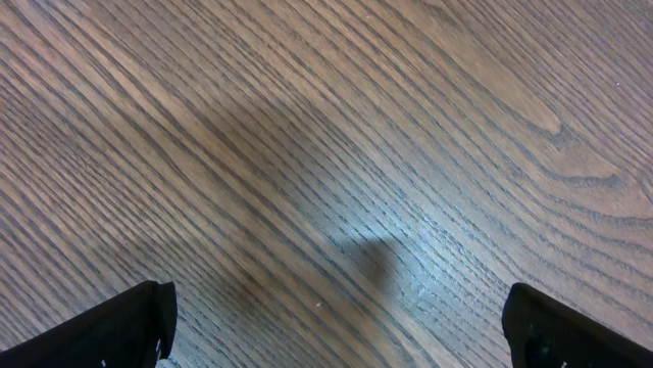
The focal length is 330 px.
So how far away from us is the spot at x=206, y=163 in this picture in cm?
14.6
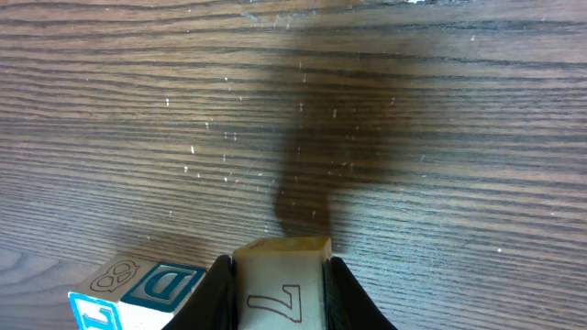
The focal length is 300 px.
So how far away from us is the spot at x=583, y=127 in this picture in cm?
9.1
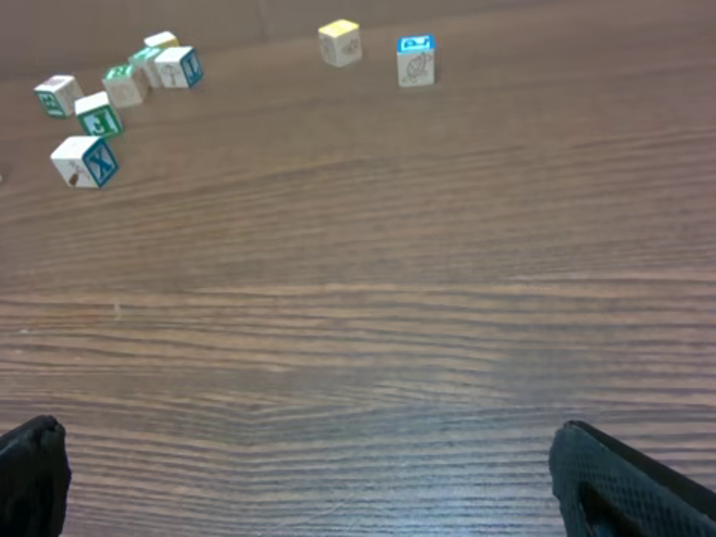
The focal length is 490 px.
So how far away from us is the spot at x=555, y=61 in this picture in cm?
41.2
